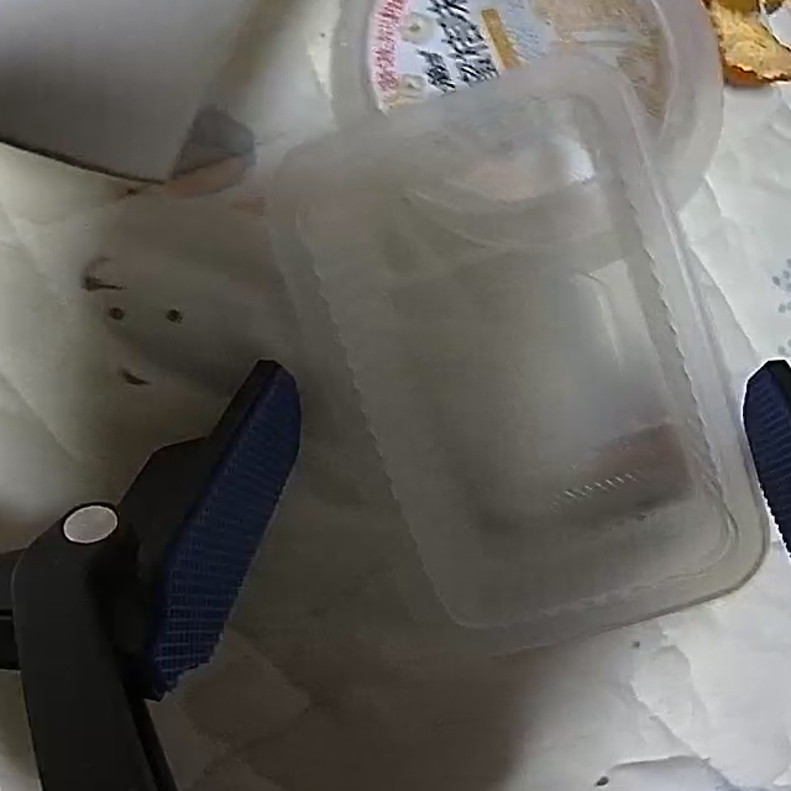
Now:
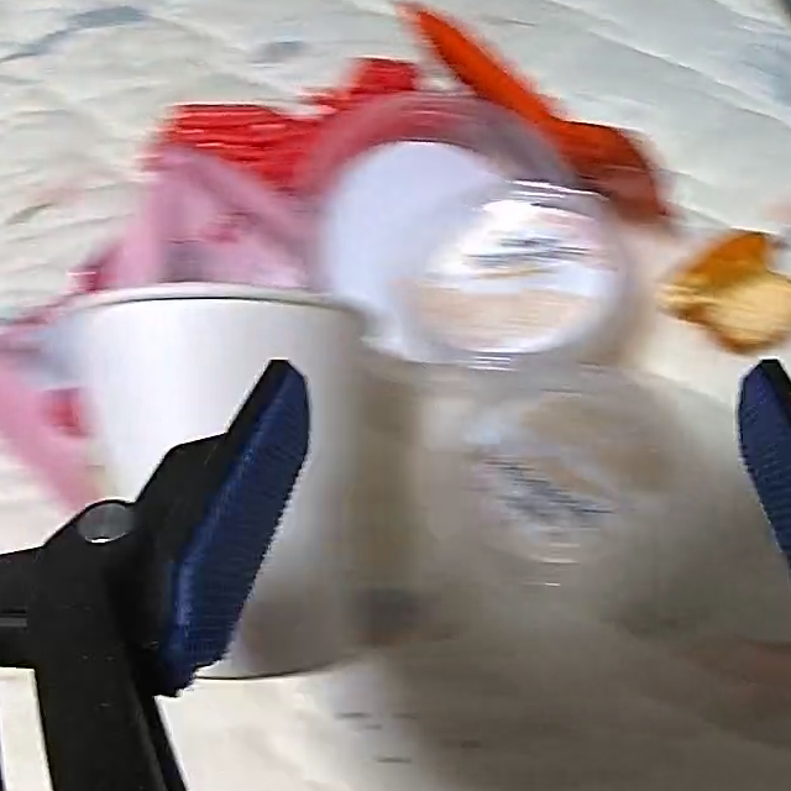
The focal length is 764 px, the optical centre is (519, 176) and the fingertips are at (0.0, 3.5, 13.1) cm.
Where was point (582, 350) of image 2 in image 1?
out of view
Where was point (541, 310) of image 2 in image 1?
out of view
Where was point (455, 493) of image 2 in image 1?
[367, 19]
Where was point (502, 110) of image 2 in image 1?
out of view
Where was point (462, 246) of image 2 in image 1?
out of view
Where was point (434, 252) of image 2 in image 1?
out of view
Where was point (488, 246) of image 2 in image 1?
out of view
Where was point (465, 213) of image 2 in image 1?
out of view
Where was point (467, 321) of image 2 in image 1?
out of view
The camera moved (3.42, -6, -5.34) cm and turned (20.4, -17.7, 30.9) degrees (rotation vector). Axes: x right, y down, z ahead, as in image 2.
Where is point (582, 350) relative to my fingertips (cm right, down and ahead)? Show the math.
Same point in image 1: out of view, so can't triangulate
Estimated depth ≈ 19.0 cm
Right of the camera = (x - centre x) × depth / focal length = (582 - 519) × 19.0 / 764 = 1.6 cm
Down from the camera = (y - centre y) × depth / focal length = (350 - 176) × 19.0 / 764 = 4.3 cm
Offset = (right, down, depth) - fingertips = (1.6, 4.3, 19.0) - (0.0, 3.5, 13.1) = (1.6, 0.8, 5.9) cm
Between the fingers? no
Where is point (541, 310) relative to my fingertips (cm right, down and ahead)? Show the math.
Same point in image 1: out of view, so can't triangulate
Estimated depth ≈ 19.8 cm
Right of the camera = (x - centre x) × depth / focal length = (541 - 519) × 19.8 / 764 = 0.6 cm
Down from the camera = (y - centre y) × depth / focal length = (310 - 176) × 19.8 / 764 = 3.5 cm
Offset = (right, down, depth) - fingertips = (0.6, 3.5, 19.8) - (0.0, 3.5, 13.1) = (0.6, 0.0, 6.7) cm
Between the fingers? no
